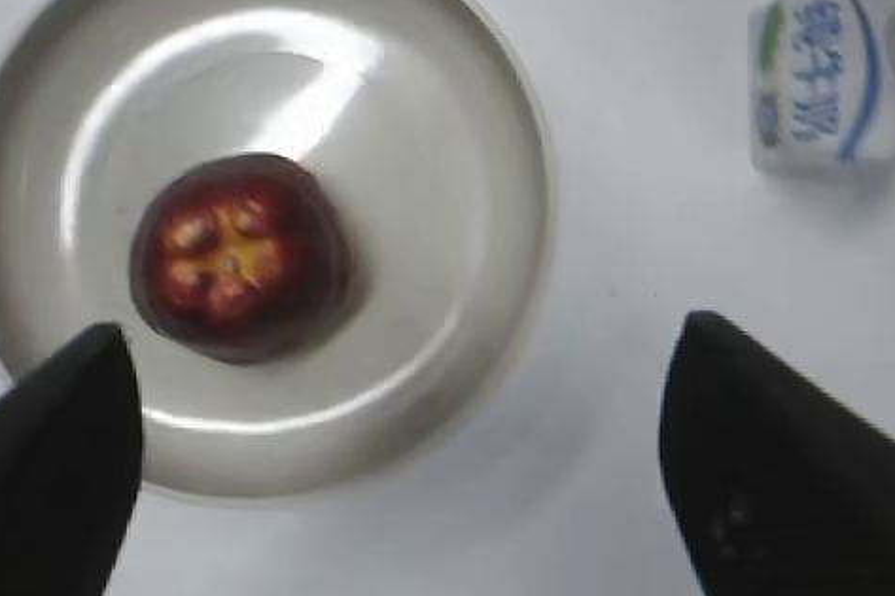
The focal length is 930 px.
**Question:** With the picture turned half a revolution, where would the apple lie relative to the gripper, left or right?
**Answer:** right

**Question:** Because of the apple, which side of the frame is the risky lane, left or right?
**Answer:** left

